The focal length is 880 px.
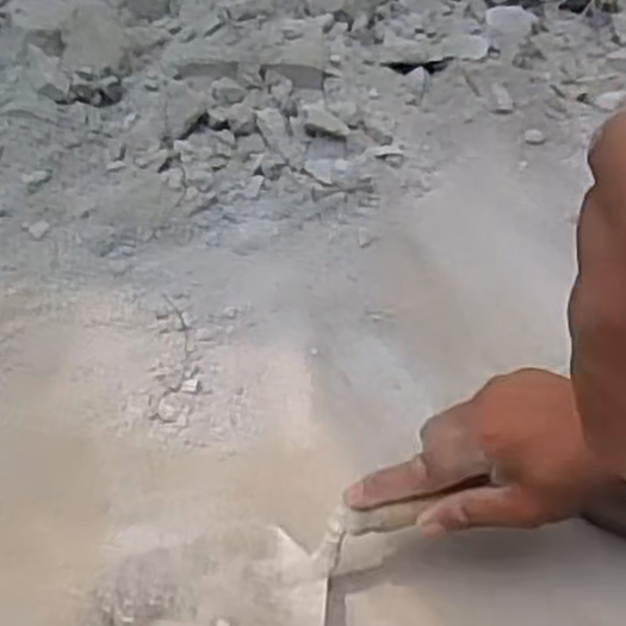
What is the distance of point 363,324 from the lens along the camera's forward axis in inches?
27.69

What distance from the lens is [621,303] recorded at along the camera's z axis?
8.04 inches

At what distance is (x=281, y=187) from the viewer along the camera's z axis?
78.6cm

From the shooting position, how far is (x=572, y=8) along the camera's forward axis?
3.578 ft

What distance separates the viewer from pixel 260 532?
553mm

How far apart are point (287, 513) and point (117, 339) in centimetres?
19.0

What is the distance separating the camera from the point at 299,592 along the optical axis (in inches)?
20.09

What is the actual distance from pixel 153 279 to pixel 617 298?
1.751 ft

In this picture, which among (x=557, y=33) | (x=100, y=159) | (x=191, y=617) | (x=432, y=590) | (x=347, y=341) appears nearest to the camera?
(x=191, y=617)

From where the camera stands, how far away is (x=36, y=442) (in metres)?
0.58

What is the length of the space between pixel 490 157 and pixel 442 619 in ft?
1.58

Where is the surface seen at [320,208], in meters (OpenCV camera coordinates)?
(0.006, -0.092, 0.778)

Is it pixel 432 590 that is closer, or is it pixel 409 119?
pixel 432 590

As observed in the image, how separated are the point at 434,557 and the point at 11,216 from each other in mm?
439

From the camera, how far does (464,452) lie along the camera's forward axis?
0.48m

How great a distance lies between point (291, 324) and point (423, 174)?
23.2cm

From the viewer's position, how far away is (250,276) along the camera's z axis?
0.72 m

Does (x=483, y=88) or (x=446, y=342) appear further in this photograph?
(x=483, y=88)

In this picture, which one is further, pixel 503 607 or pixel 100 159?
pixel 100 159

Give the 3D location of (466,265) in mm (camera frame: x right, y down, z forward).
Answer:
(131, -41, 768)

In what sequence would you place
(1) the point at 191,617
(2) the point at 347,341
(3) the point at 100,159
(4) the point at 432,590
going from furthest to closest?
1. (3) the point at 100,159
2. (2) the point at 347,341
3. (4) the point at 432,590
4. (1) the point at 191,617

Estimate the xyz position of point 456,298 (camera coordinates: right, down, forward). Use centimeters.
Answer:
(11.7, -1.2, 73.7)

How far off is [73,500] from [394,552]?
20.7 cm
